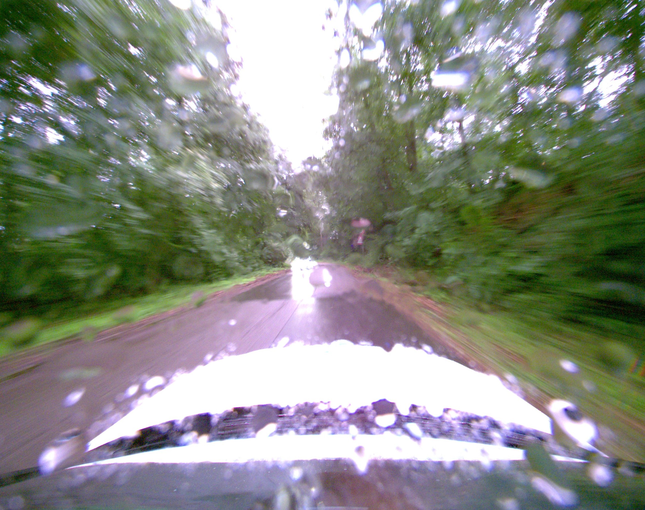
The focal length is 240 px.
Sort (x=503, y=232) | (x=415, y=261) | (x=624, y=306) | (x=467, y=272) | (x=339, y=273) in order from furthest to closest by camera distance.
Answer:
(x=339, y=273), (x=415, y=261), (x=503, y=232), (x=467, y=272), (x=624, y=306)

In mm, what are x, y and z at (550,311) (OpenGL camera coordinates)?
(4932, -1256, -5338)

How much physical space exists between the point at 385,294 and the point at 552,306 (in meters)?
4.48

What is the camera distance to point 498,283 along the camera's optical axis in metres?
7.51

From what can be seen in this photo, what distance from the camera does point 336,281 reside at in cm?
1417

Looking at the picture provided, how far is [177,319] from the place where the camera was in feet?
20.6

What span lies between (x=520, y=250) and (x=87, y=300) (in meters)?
16.0

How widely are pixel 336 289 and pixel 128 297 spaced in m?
9.05

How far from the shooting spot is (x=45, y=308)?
24.8 ft

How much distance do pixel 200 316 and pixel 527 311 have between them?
809 centimetres

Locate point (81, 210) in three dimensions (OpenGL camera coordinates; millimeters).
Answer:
(-6988, 1217, -6861)

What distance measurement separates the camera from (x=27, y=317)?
662 centimetres

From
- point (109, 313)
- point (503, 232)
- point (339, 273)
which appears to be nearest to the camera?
point (109, 313)

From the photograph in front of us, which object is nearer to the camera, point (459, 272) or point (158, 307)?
point (158, 307)

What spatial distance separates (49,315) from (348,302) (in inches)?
337

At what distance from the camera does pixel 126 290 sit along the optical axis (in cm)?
1153

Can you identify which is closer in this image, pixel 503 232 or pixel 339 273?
pixel 503 232

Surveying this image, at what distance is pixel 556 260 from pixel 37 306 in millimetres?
16164

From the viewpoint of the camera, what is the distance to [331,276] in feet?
55.5

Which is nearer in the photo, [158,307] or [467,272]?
[158,307]

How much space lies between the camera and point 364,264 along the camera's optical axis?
26642 mm

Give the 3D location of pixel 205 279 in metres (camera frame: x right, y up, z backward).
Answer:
(-7.37, -1.54, -14.63)

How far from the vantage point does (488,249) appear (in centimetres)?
971
